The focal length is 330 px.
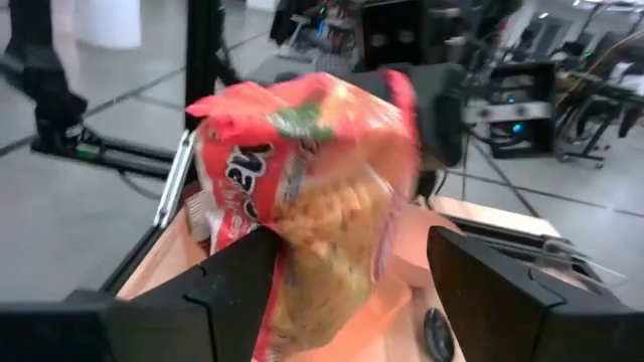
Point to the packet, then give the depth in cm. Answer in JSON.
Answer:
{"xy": [301, 201], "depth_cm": 10.2}

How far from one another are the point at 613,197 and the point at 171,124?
4466 millimetres

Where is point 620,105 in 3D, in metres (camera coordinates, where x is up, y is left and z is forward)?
(0.960, -3.686, 4.006)

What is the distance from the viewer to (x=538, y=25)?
405.1 cm

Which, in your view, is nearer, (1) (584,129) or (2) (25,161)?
(2) (25,161)

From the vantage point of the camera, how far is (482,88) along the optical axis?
0.654 feet

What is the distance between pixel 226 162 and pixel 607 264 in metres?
3.202

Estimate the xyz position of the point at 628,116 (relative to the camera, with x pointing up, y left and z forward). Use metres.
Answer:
(0.858, -3.945, 4.176)

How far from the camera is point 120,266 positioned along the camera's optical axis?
1.345 feet

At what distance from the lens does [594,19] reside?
12.765 ft

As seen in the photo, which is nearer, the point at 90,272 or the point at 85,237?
the point at 90,272

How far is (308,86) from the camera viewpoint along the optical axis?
0.106m

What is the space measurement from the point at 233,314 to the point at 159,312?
0.028 m

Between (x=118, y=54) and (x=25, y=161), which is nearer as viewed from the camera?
(x=25, y=161)

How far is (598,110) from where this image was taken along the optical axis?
4.115 metres

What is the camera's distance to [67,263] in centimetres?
142.0

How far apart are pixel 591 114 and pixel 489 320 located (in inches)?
212.91

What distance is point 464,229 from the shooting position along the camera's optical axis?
64.5 centimetres
